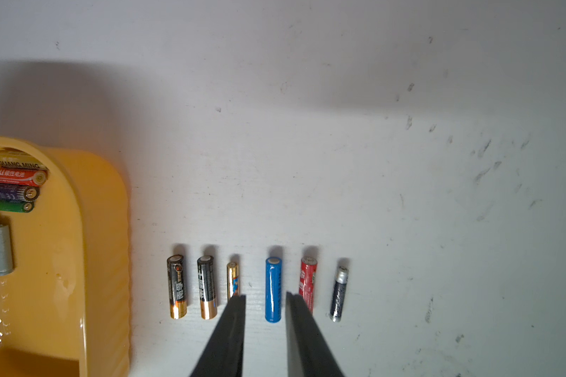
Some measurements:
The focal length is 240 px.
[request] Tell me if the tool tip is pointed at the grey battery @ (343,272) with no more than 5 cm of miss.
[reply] Nope
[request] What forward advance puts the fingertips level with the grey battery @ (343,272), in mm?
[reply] About 76 mm
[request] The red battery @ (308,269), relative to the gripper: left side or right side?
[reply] Right
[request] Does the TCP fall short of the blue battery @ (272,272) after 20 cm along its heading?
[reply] Nope
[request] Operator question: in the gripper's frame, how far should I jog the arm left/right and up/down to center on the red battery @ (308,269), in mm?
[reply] Right: 36 mm and down: 61 mm
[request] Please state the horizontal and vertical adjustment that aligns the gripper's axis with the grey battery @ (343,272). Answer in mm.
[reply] Right: 66 mm and down: 66 mm
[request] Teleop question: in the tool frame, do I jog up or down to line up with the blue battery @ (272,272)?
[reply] Down
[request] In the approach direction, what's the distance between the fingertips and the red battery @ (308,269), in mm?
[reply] About 74 mm
